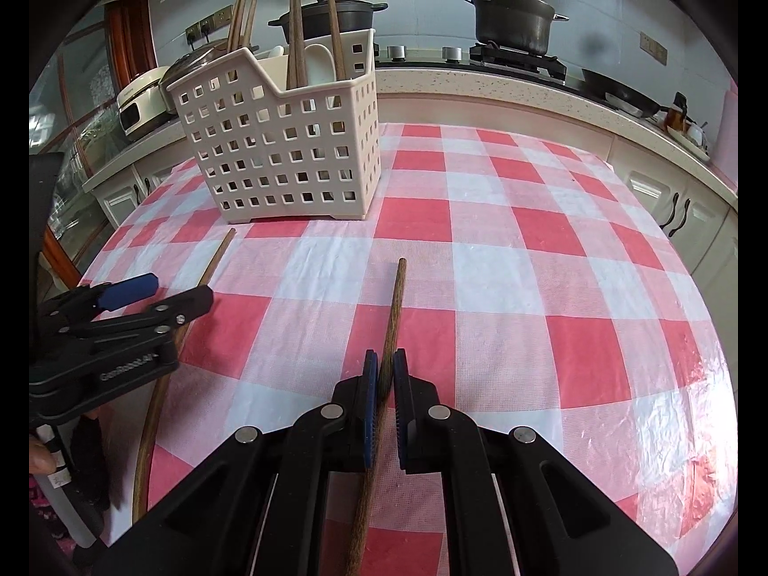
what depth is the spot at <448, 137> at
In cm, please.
32.8cm

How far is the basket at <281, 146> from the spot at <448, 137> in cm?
25.8cm

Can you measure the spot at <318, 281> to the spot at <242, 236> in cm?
9.9cm

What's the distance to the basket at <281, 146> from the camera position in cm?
15.9cm

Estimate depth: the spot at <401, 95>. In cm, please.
33.7cm

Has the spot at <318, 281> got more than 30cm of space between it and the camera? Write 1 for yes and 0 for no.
0

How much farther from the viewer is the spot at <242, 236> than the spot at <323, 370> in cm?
7.8cm

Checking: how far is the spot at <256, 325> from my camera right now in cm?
15.1cm

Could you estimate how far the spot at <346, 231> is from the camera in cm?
20.1cm

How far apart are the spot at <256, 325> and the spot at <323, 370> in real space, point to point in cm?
5.3cm

